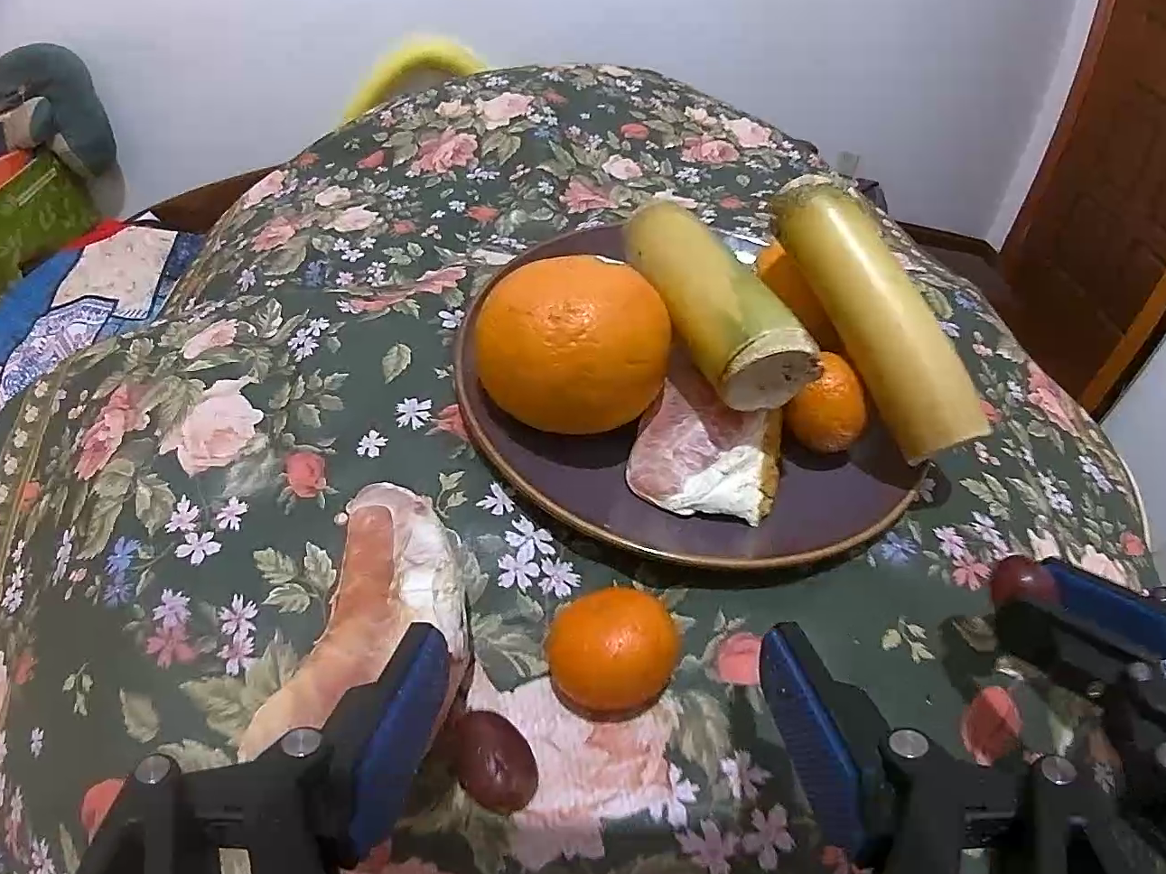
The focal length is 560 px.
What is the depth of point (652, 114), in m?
0.47
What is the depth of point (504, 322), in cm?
16.0
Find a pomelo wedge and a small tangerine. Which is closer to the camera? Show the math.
Pomelo wedge: pixel (699, 456), depth ≈ 17.7 cm
Small tangerine: pixel (614, 651), depth ≈ 12.5 cm
Comparison: 12.5 < 17.7
Closer to the camera: small tangerine
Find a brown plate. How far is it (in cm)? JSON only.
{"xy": [694, 536], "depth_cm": 16.7}
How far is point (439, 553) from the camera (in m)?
0.14
